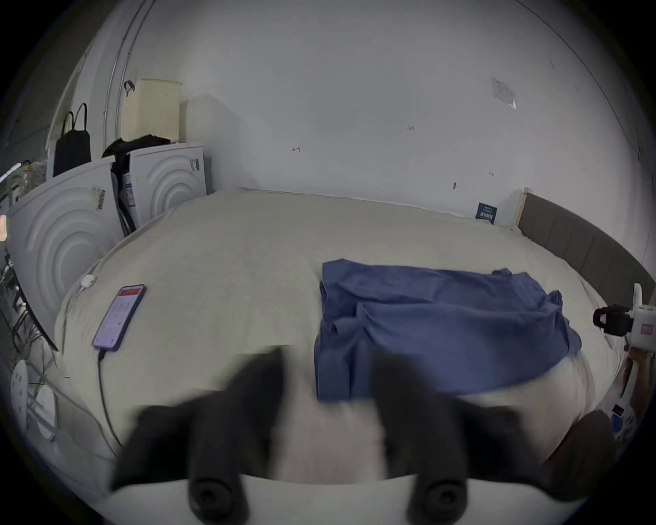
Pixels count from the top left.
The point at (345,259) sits 391 mm from the camera.
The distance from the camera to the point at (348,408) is 167 mm.
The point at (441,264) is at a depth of 435 mm.
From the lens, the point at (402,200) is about 1083 mm away.
